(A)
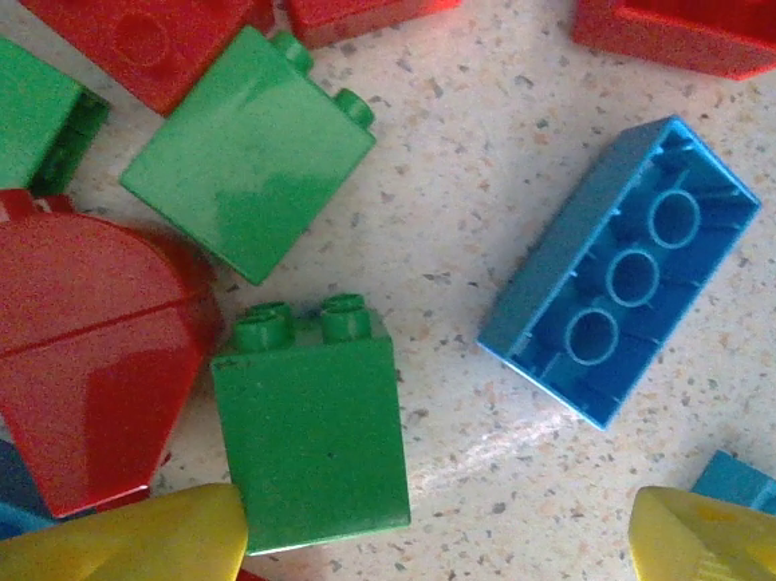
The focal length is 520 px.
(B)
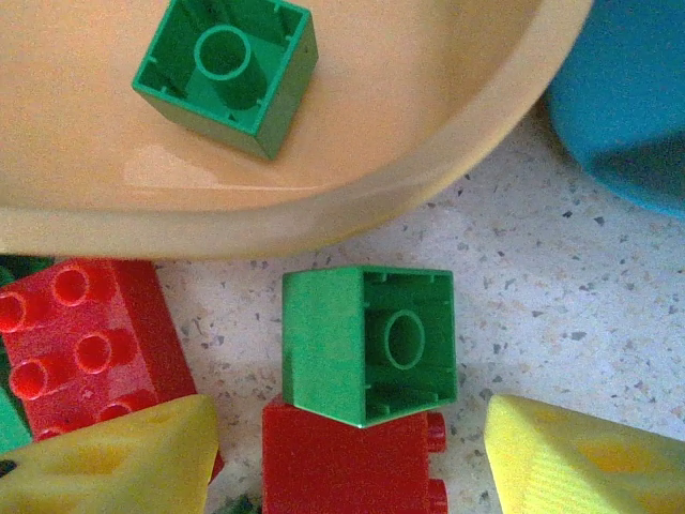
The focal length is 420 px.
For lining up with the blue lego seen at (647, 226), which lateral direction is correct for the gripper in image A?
Right.
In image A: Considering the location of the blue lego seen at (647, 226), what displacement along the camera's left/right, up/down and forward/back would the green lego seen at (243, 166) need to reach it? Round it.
0.08 metres right, 0.01 metres down, 0.01 metres forward.
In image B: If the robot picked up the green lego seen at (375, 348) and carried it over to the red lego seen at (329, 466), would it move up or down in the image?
Down.
